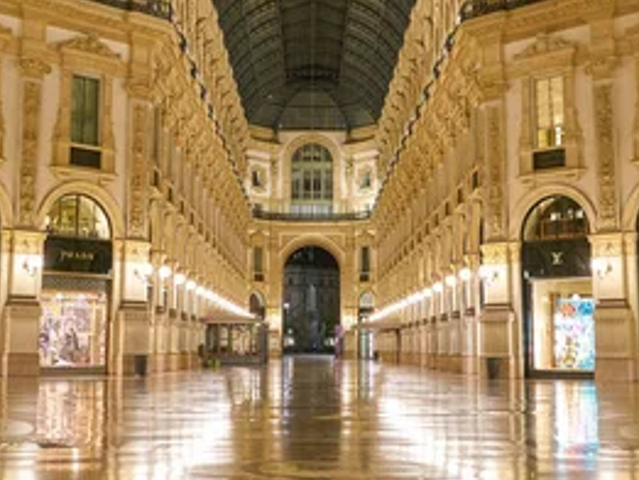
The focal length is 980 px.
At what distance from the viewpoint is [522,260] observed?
108 ft

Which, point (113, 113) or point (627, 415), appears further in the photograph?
point (113, 113)

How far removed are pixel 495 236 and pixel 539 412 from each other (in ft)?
59.5

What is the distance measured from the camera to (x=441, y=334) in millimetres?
45852

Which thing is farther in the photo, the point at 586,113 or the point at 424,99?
the point at 424,99

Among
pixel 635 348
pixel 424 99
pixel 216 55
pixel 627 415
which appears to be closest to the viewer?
pixel 627 415

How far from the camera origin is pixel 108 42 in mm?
35010

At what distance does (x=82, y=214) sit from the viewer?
3424cm

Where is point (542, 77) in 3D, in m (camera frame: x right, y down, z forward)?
(7.51, -5.50, 32.79)

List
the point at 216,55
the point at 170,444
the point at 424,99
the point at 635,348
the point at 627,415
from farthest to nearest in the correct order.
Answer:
the point at 216,55 → the point at 424,99 → the point at 635,348 → the point at 627,415 → the point at 170,444

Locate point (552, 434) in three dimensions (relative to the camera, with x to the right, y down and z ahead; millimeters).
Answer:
(2661, 2217, 11300)

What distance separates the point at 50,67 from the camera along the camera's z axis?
3338cm

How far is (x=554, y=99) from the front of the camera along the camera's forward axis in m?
32.5

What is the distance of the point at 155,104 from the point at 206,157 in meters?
16.6

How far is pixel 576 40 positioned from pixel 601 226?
6269 mm

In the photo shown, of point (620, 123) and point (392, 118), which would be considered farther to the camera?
point (392, 118)

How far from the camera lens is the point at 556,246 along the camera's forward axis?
32.1 metres

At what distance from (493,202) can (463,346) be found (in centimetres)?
788

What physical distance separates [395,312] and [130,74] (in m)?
35.4

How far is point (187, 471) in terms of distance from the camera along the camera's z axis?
25.6 ft

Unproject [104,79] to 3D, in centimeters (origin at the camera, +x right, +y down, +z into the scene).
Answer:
(-760, -568, 3467)

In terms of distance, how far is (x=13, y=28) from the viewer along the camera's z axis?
108 ft

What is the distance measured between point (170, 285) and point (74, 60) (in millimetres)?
11441
